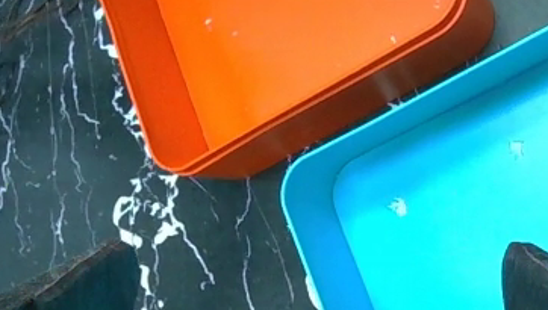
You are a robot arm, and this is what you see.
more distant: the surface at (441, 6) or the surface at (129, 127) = The surface at (129, 127)
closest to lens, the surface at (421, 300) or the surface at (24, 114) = The surface at (421, 300)
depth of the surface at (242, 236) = 15.4 inches
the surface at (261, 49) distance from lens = 15.3 inches
